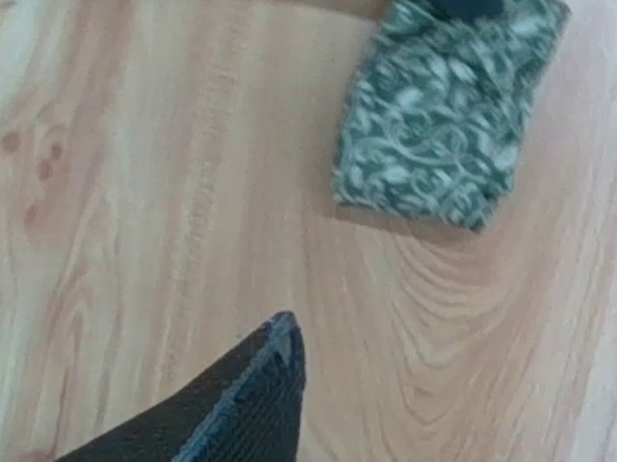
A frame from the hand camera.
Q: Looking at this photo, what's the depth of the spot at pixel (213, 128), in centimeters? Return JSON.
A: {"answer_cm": 25.9}
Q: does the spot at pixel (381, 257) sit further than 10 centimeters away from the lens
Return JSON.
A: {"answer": true}
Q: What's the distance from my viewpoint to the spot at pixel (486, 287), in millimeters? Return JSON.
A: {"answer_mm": 249}
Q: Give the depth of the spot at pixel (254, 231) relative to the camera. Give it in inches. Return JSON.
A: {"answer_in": 10.1}
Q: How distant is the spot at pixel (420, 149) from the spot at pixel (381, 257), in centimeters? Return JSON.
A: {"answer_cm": 3.1}
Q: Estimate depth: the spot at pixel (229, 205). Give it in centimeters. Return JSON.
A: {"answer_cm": 25.9}
